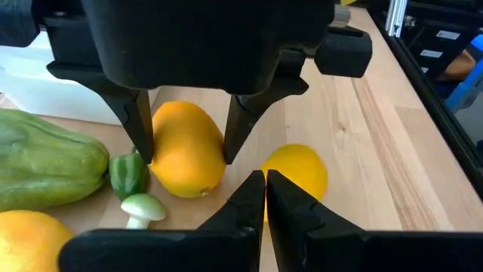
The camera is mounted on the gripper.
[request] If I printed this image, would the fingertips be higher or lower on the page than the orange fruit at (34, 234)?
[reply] In the image, the fingertips appear higher than the orange fruit at (34, 234).
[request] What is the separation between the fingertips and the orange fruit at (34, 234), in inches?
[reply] Roughly 4.8 inches.
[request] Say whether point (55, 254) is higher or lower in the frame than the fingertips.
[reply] Point (55, 254) is lower in the frame.
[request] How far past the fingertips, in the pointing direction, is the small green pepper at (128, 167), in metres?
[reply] 0.062 metres from the fingertips.
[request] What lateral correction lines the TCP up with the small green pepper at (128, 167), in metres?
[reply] My estimate is 0.094 metres to the left.
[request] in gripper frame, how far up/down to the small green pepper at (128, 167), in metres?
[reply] It's 0.024 metres down in the gripper's frame.
